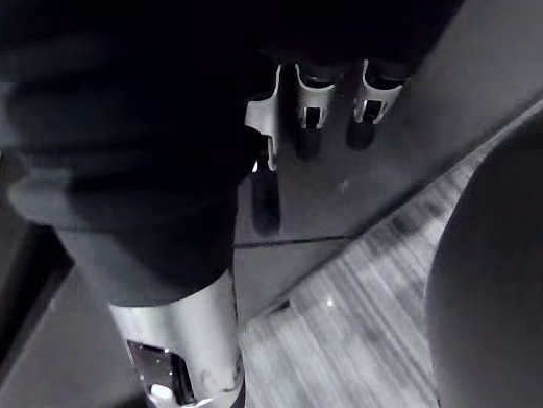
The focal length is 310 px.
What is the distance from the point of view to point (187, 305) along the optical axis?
0.208 feet

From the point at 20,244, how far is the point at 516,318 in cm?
15.0

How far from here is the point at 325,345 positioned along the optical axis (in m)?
0.714

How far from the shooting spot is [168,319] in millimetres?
63

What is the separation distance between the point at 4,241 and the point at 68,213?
7.0 cm

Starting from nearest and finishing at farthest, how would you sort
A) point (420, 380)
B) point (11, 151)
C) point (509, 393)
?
1. point (11, 151)
2. point (509, 393)
3. point (420, 380)

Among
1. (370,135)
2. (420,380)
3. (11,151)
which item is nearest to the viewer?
(11,151)

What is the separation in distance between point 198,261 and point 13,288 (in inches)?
3.72

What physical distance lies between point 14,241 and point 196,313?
0.237ft

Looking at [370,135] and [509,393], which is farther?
[370,135]

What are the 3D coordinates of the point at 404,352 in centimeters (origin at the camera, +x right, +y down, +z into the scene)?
(26.4, 29.3, 62.1)

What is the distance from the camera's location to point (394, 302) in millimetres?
637

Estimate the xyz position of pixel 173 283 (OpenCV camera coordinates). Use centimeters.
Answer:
(-1.9, 1.5, 6.0)

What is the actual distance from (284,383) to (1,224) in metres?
0.815

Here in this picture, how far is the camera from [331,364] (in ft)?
2.304

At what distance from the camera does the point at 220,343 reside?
2.94 inches

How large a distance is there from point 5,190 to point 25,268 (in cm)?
3.5

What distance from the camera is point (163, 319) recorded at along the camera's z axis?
0.206ft

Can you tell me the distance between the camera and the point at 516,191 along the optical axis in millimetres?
97

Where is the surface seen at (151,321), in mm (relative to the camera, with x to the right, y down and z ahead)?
(-24, 24, 62)

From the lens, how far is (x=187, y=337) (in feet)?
0.219

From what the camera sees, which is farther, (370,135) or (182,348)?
(370,135)

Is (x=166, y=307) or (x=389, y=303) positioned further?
(x=389, y=303)
